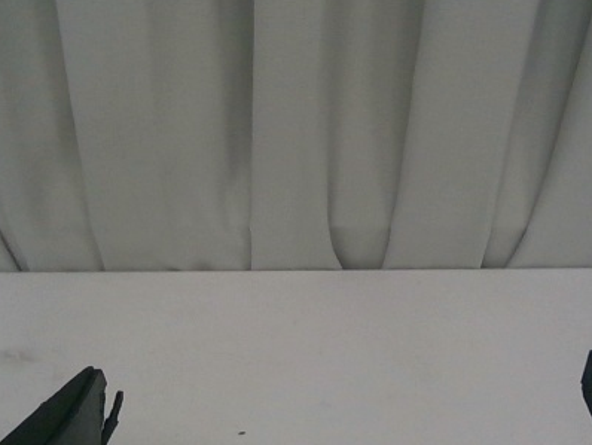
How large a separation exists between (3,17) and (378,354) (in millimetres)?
382

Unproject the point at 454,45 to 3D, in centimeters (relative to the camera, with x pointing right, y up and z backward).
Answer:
(11.3, 12.6, -42.9)

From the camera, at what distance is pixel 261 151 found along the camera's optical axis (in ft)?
1.559

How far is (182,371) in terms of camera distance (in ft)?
1.514

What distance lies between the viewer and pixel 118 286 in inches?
21.92

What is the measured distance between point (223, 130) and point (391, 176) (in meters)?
0.149

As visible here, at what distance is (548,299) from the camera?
546 millimetres

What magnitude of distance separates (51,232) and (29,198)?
0.042 metres

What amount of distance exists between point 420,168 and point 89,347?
312mm

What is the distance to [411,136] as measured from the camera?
0.475 meters

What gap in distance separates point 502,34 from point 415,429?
0.284 metres

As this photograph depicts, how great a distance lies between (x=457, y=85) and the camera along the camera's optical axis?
1.468ft

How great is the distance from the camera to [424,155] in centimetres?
48.7

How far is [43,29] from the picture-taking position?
16.98 inches

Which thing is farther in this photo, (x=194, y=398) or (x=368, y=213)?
(x=368, y=213)

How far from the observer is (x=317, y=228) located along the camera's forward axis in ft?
1.751

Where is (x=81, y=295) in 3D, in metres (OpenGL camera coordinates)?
(-0.201, -0.068, -0.545)

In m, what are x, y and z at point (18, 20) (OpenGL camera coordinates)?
(-0.202, 0.147, -0.425)

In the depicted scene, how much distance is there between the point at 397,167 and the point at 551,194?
5.38 inches

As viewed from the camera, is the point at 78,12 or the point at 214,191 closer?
the point at 78,12

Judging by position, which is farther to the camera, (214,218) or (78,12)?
(214,218)
